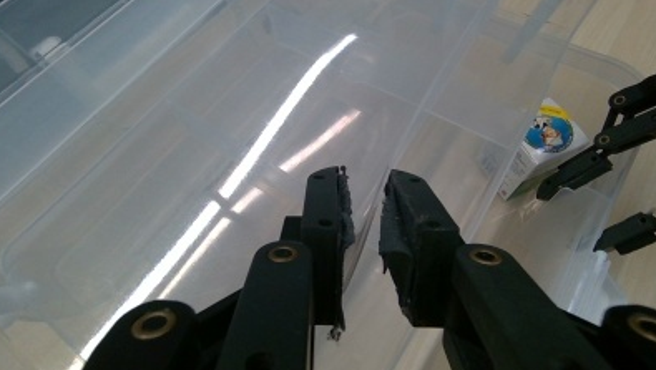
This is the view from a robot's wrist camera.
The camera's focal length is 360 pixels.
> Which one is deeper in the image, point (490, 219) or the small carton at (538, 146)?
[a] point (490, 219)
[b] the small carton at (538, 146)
a
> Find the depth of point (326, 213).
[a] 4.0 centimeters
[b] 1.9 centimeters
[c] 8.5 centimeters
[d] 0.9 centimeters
c
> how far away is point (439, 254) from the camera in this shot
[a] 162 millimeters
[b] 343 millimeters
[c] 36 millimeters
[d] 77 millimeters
d
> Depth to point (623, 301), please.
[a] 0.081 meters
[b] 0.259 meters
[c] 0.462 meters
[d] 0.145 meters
b
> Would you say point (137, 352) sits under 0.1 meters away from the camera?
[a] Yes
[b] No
a
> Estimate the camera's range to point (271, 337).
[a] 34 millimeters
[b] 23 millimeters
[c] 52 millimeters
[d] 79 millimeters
c
